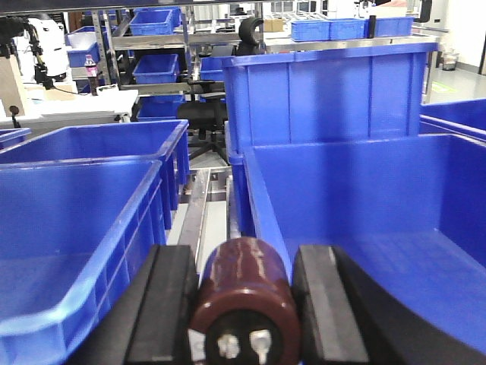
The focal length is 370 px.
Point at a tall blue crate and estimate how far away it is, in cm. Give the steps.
Pixel: (326, 91)
Endpoints: (227, 106), (421, 86)
Size in pixels = √((421 - 227)² + (106 - 86)²) = 195 px
Real size ≈ 32.7 cm
Distance from the camera = focal length × real size / size in pixels = 370 × 32.7 / 195 = 62.0 cm
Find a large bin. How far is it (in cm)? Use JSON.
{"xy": [365, 220], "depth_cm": 62.1}
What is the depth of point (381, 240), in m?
0.598
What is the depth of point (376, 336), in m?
0.074
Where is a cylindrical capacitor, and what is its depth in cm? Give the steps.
Pixel: (245, 296)
Endpoints: (197, 300), (294, 300)
Size in pixels = 294 - 197 = 97 px
Real size ≈ 2.3 cm
Distance from the camera = focal length × real size / size in pixels = 370 × 2.3 / 97 = 8.8 cm
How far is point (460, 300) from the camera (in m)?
0.462
